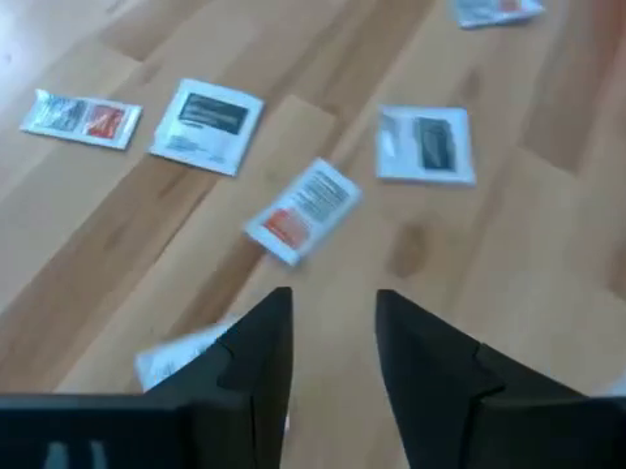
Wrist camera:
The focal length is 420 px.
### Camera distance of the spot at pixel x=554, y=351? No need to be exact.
approximately 21 centimetres

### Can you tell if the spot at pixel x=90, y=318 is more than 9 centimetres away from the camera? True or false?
true

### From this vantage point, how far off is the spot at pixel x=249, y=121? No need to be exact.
approximately 25 centimetres

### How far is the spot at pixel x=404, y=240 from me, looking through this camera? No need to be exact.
approximately 23 centimetres

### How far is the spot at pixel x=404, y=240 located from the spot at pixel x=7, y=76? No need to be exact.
approximately 26 centimetres

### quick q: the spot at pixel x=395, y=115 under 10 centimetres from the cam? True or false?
false

